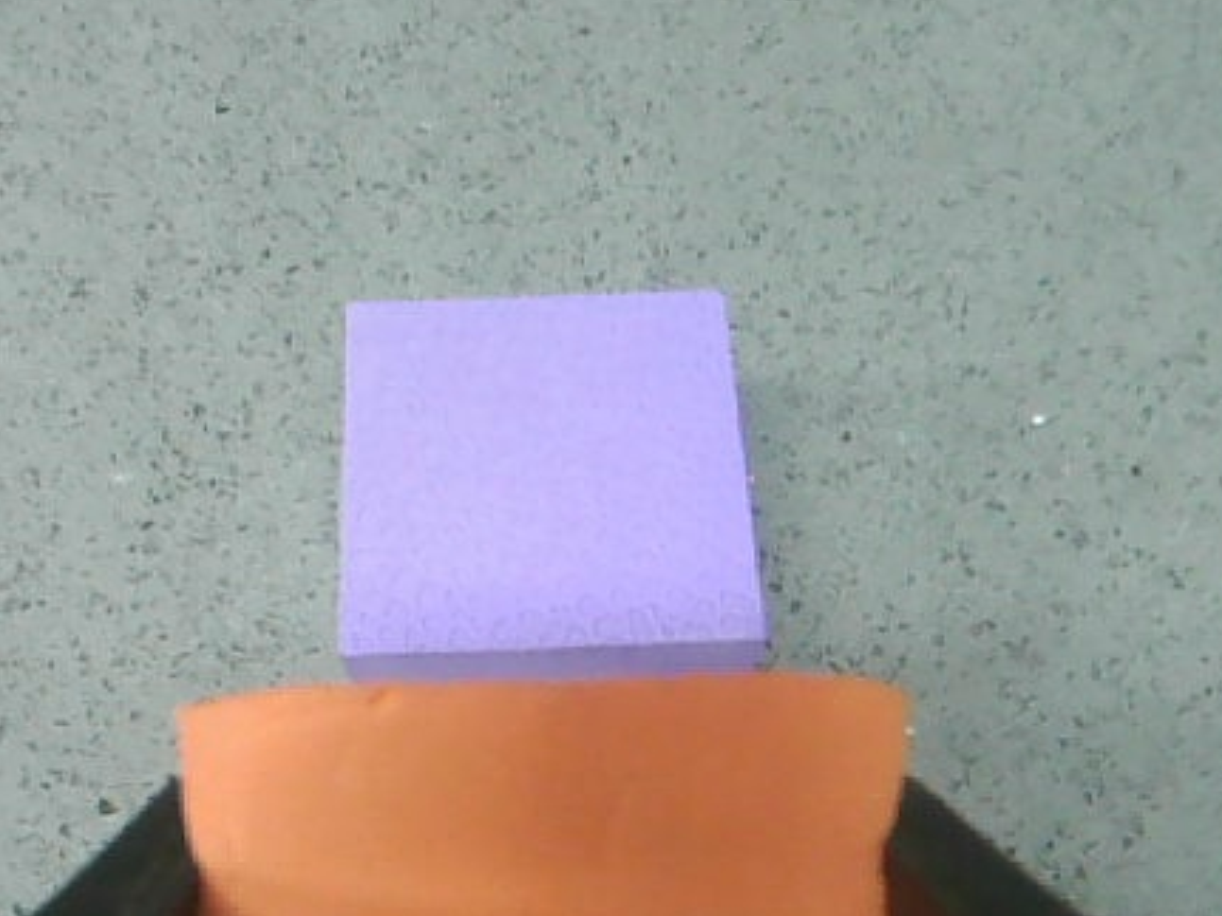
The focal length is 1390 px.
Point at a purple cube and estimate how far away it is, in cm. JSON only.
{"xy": [548, 500], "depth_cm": 20.4}
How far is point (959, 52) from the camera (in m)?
0.323
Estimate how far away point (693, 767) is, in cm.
10.3
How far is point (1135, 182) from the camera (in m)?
0.304
